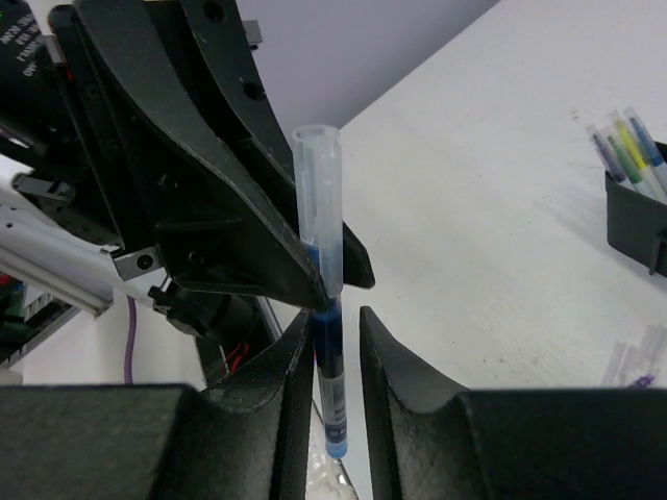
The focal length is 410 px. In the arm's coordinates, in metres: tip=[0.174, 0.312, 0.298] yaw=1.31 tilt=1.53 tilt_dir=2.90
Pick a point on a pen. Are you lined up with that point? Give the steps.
Pen: at (318, 158)
Spot straight below the gripper: (337, 305)
Offset right in the image ≈ 0.029 m, after correcting for the viewing angle (in raw pixels, the point is left of the landing spot)
Offset up in the image ≈ -0.004 m
Image right, in the arm's axes = (cos(yaw), sin(yaw)) = (cos(1.31), sin(1.31)) = (0.258, 0.966)
Image up, in the arm's axes = (-sin(yaw), cos(yaw)) = (-0.966, 0.258)
Move = offset right × image right + offset up × image up = 0.029 × (0.258, 0.966) + (-0.004) × (-0.966, 0.258) = (0.011, 0.027) m
Target = tip + move = (0.174, 0.312) + (0.011, 0.027) = (0.185, 0.339) m
Distance to move = √(0.011² + 0.027²) = 0.029 m
Lined up (within 0.02 m)? 0.029 ≥ 0.02, so no
